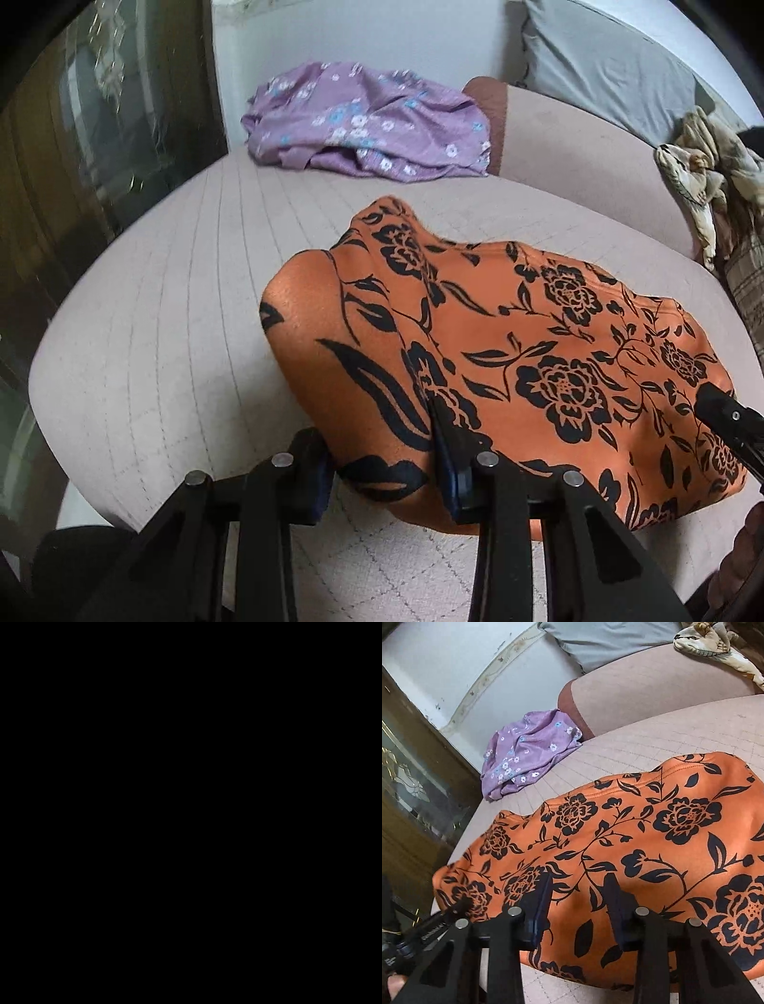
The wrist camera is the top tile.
How far back from the lens is the pale quilted cushion seen at (182, 306)? I need it in centimeters.
22.8 cm
How far back from the lens is the spot at (480, 368)? I need it in centimeters.
18.1 cm
How far back from the lens is the spot at (172, 448)? I need it in centimeters.
14.6 cm
How far back from the lens is the spot at (235, 156)? I need it in centimeters.
53.4 cm
How far back from the lens is the spot at (478, 121)? I need it in centimeters.
42.9 cm
How far back from the lens is the spot at (625, 293)? I need it in centimeters.
24.5 cm
Quick one: depth of the spot at (338, 106)? I need it in centimeters.
46.9 cm
